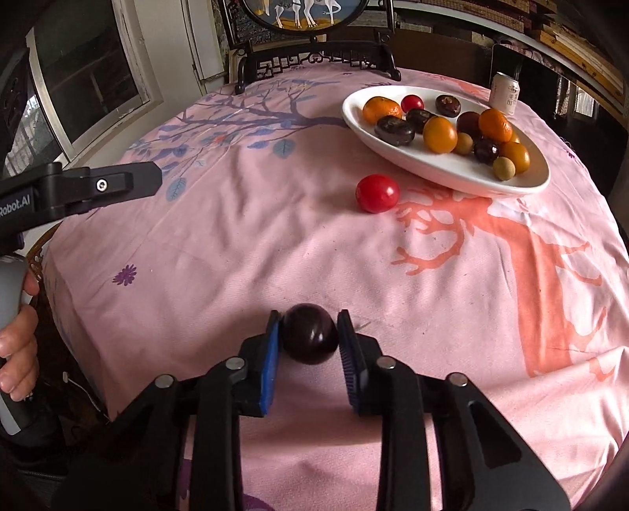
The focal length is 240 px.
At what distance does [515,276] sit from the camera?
12.7 centimetres

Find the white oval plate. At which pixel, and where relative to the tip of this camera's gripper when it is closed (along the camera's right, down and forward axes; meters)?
(444, 171), offset (0.095, -0.098, 0.019)

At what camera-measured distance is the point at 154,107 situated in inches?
36.20

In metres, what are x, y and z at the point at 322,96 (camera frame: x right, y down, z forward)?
(0.019, -0.265, 0.338)

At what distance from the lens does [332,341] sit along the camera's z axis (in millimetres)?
108

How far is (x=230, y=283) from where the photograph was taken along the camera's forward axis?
0.151 m

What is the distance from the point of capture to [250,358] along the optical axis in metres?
0.084

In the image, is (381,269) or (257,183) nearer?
(381,269)

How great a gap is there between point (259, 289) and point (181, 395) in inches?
3.42

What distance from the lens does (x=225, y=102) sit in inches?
16.83

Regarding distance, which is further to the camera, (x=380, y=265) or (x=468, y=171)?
(x=468, y=171)

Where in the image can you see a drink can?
(505, 94)

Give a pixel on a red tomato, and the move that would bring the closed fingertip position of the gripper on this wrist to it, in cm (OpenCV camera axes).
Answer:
[376,193], offset (4.4, -8.0, 3.0)

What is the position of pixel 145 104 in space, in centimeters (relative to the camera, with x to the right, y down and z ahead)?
(-93.0, -85.2, 91.3)

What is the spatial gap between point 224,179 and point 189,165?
7.9cm

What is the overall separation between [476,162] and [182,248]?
0.293m

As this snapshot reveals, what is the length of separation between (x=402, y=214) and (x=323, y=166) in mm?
90

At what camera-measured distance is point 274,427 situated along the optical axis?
3.69 inches

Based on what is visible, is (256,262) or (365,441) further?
(256,262)

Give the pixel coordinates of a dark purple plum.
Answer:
(309,334)

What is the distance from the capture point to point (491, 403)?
0.166ft
